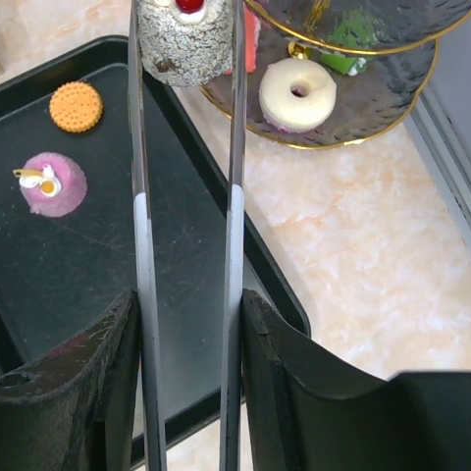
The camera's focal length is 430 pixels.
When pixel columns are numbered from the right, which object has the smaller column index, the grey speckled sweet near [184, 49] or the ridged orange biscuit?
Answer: The grey speckled sweet
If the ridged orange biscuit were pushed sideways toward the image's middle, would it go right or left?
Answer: Right
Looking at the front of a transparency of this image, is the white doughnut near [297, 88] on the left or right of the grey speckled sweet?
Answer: Right
